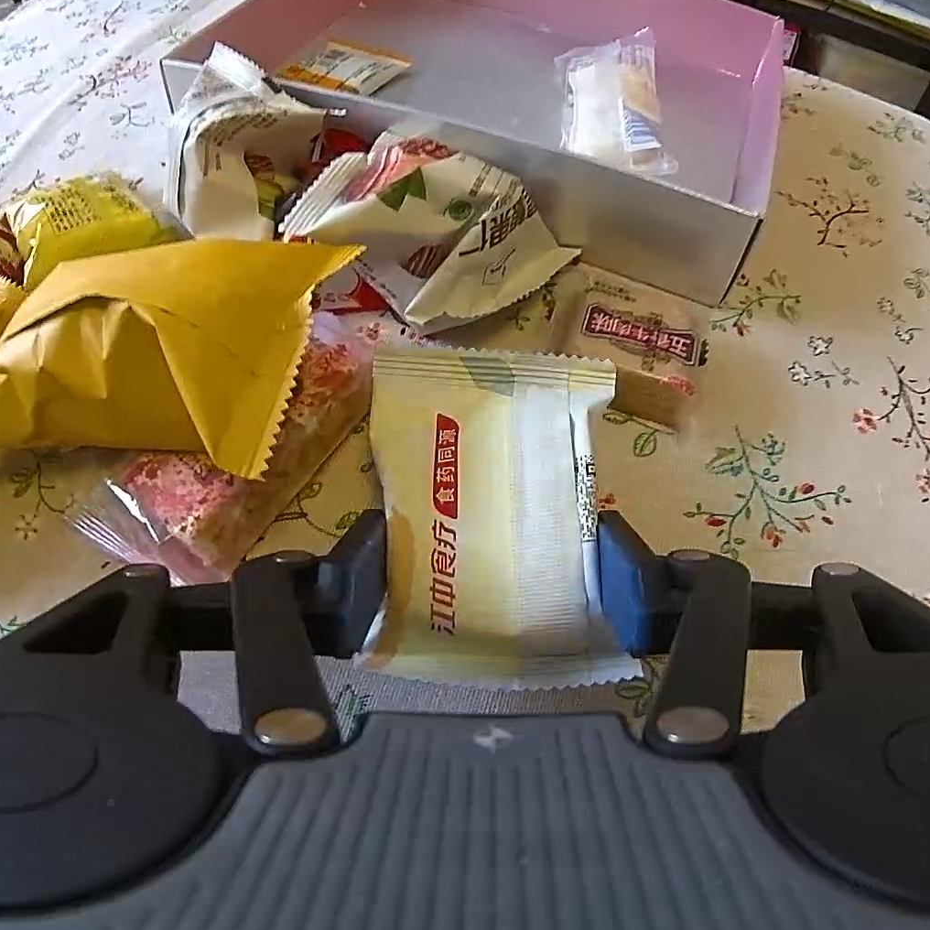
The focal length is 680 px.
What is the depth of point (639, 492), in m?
0.196
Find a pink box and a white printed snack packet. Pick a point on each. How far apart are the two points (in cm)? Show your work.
Pink box: pixel (482, 17), depth ≈ 36.5 cm
White printed snack packet: pixel (457, 241), depth ≈ 19.7 cm
Gap in the image plane ≈ 17.0 cm
Depth gap = 36.5 − 19.7 = 16.8 cm
Total distance = √(gap in the image plane² + depth gap²) = √(17.0² + 16.8²) = 23.9 cm
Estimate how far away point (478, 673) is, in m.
0.121
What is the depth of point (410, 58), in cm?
33.3
